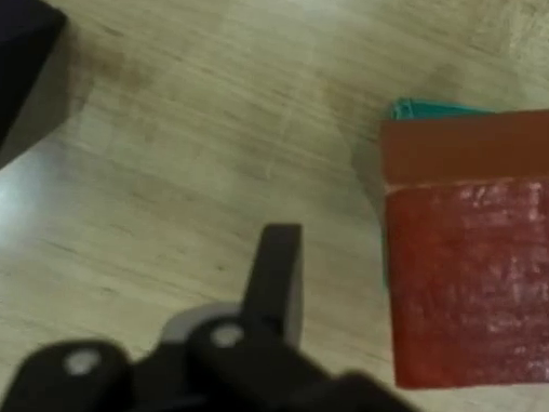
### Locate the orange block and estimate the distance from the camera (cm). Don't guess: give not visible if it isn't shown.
(504, 274), 16.9 centimetres

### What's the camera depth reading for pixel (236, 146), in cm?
26.0 centimetres.

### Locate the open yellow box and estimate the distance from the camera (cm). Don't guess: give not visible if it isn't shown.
not visible

